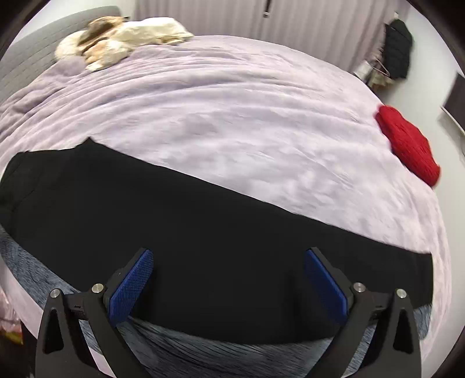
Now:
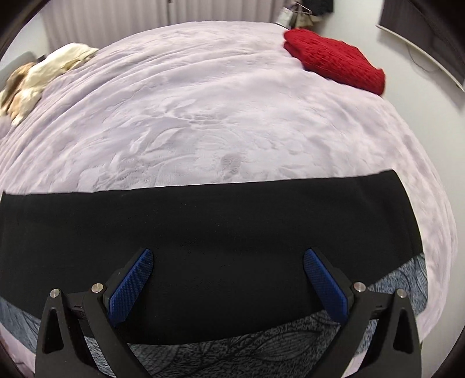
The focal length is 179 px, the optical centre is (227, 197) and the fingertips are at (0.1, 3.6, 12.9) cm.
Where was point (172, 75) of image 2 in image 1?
[313, 119]
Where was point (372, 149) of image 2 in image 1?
[420, 234]
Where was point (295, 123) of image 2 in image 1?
[388, 204]
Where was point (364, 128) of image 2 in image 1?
[419, 218]
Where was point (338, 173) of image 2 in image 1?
[404, 247]
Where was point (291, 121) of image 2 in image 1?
[386, 201]
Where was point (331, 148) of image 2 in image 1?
[403, 229]
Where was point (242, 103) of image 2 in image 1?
[363, 176]
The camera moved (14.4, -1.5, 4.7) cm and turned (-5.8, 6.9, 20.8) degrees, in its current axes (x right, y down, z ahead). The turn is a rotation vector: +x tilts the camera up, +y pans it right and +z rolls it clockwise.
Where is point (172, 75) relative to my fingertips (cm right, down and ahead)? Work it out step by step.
Match in image 1: (313, 119)
Lens distortion: too large to triangulate
Depth ≈ 22.6 cm
Right of the camera ≈ -8.8 cm
Down from the camera ≈ -19.4 cm
From the fingertips = (right, down, depth) − fingertips = (-8.8, -19.4, 22.6) − (0.1, 3.6, 12.9) = (-8.9, -23.0, 9.7) cm
Is that point where the fingertips would close? no
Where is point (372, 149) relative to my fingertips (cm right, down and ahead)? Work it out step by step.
Match in image 1: (420, 234)
Lens distortion: too large to triangulate
Depth ≈ 16.2 cm
Right of the camera ≈ 18.1 cm
Down from the camera ≈ -6.0 cm
From the fingertips = (right, down, depth) − fingertips = (18.1, -6.0, 16.2) − (0.1, 3.6, 12.9) = (18.0, -9.6, 3.3) cm
Is that point where the fingertips would close? no
